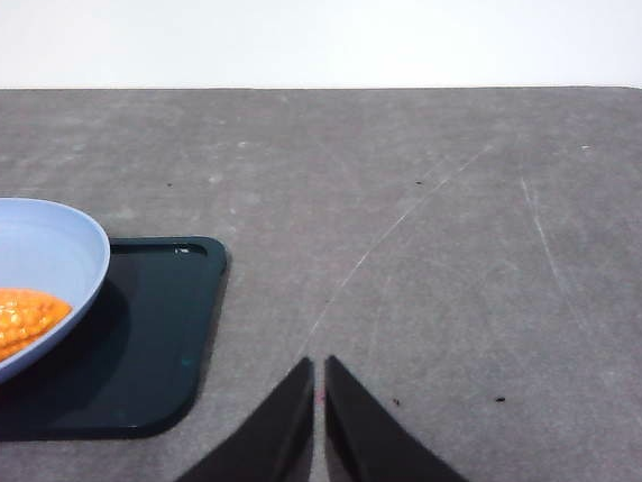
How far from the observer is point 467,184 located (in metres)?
0.48

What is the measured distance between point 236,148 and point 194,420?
352mm

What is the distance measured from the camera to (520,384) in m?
0.28

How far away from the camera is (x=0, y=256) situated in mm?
347

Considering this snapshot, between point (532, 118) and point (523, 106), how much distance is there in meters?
0.05

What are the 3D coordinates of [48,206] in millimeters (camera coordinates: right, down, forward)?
(-191, -24, 356)

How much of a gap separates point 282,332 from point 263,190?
0.19m

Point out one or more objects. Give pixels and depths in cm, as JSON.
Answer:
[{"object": "black tray", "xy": [152, 342], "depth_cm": 29.3}]

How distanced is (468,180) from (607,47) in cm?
41.0

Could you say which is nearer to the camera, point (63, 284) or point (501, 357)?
point (501, 357)

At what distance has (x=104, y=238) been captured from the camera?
31.6 cm

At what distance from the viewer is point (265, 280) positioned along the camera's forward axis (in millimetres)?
348

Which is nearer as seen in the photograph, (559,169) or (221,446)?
(221,446)

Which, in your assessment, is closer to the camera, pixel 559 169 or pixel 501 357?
pixel 501 357

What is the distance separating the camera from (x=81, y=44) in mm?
682

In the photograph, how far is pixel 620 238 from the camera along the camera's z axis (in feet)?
1.32

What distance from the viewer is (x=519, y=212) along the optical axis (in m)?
0.44

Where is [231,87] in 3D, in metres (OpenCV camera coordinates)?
(-0.127, -0.219, 0.723)
